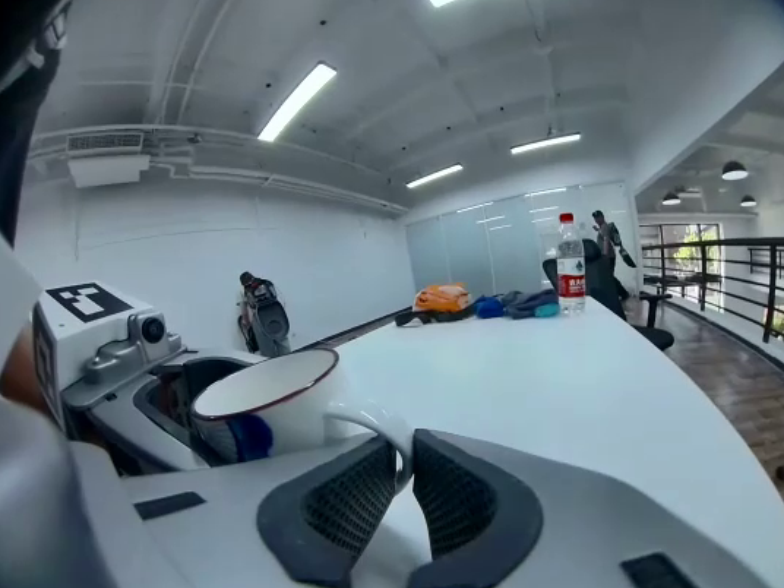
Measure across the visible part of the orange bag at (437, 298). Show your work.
Physical size ≈ 15.4 cm
Endpoints: (416, 298), (470, 298)
Apparent size = 470 − 416 = 54 px
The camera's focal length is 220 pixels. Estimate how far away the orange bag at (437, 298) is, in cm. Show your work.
Distance from the camera = focal length × physical size / apparent size = 220 × 15.4 / 54 = 62.7 cm
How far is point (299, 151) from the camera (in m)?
3.083
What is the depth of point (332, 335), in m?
4.223
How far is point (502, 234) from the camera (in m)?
4.528
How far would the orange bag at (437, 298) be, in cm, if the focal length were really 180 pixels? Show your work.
Distance from the camera = focal length × physical size / apparent size = 180 × 15.4 / 54 = 51.3 cm
